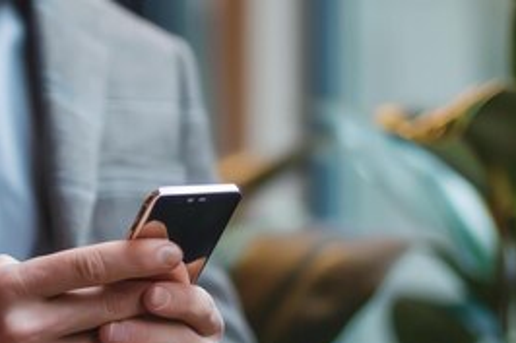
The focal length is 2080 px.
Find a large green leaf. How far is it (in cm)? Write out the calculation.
Pixel: (421, 190)
Endpoints: (328, 109), (495, 254)
Apparent span = √((495 − 328)² + (254 − 109)²) = 221 px
Physical span ≈ 18.4 cm
Distance from the camera = focal length × physical span ÷ apparent span = 2080 × 18.4 ÷ 221 = 173.2 cm
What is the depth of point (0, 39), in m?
1.354
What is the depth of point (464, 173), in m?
1.662
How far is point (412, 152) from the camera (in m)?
1.686
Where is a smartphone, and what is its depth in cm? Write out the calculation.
Pixel: (189, 219)
Endpoints: (129, 231), (237, 206)
Apparent span = √((237 − 129)² + (231 − 206)²) = 111 px
Physical span ≈ 6.0 cm
Distance from the camera = focal length × physical span ÷ apparent span = 2080 × 6.0 ÷ 111 = 112.4 cm
